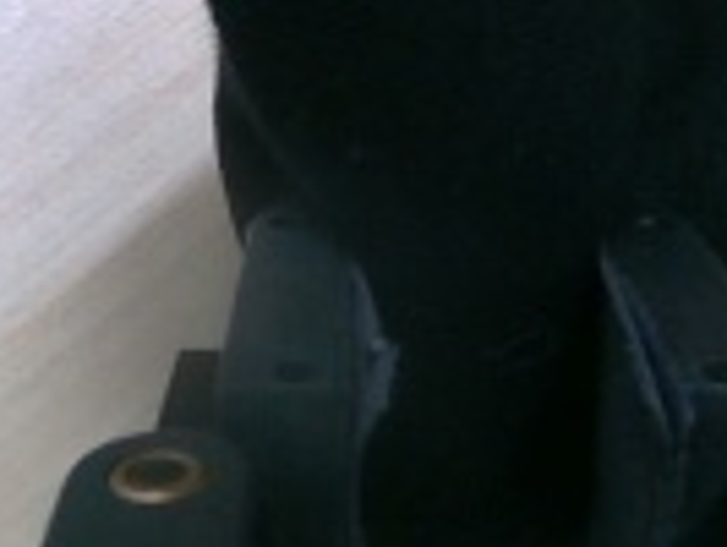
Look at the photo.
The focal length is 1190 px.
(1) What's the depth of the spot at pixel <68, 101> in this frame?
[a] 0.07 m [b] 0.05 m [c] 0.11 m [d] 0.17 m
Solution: [d]
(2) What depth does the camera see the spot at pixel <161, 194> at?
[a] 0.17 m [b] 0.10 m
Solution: [a]
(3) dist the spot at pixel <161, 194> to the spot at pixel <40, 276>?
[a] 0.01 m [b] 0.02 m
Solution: [b]
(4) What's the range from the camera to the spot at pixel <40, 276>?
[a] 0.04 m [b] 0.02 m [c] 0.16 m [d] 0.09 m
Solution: [c]
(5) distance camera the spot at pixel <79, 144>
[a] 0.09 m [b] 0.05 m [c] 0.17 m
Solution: [c]
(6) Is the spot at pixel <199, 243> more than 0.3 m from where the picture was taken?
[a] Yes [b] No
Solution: [b]
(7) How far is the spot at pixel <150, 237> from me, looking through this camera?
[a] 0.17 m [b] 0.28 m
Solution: [a]
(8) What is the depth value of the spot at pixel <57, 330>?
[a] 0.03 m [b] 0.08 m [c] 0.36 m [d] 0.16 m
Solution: [d]
